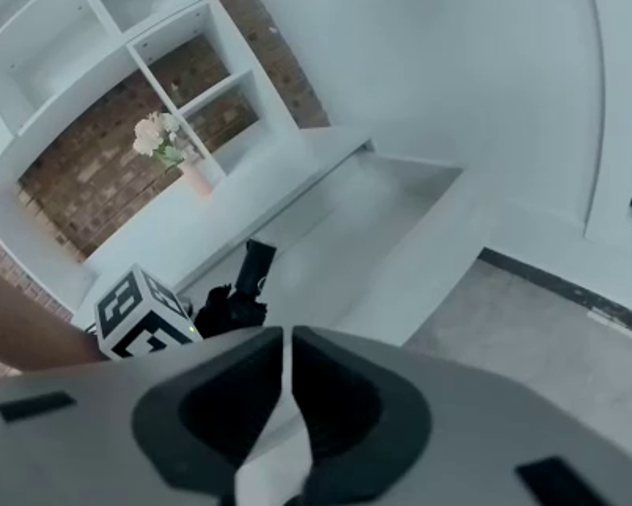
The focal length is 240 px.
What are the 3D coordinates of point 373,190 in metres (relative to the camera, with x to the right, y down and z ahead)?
(0.122, -0.127, 0.483)

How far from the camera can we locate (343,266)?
40.7cm

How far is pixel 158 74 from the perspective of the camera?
0.62m

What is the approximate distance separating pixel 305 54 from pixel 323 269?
92.3 centimetres

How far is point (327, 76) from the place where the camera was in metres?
0.81

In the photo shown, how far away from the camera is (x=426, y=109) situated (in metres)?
0.63

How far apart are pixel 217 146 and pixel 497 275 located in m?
1.29

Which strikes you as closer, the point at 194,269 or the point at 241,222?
the point at 194,269

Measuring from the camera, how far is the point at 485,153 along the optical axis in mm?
593

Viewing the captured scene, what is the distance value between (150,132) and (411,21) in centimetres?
74.7

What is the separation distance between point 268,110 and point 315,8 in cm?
41.1

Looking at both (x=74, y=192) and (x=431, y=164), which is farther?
(x=74, y=192)

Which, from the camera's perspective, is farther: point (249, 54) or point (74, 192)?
point (74, 192)

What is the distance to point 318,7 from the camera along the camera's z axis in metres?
0.55

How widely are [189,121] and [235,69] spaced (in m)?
0.28

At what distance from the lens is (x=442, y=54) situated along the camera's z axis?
0.45 m

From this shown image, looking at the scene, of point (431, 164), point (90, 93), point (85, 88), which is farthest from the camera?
point (90, 93)

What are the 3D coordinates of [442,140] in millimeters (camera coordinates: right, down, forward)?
(418, -348, 679)

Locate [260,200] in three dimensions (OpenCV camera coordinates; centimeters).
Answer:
(-11.4, -10.7, 46.9)

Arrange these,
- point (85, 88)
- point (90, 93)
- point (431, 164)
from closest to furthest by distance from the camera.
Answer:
1. point (431, 164)
2. point (85, 88)
3. point (90, 93)

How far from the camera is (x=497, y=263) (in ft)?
3.00

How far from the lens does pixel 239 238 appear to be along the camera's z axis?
0.39 m

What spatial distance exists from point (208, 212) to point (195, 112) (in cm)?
51.5
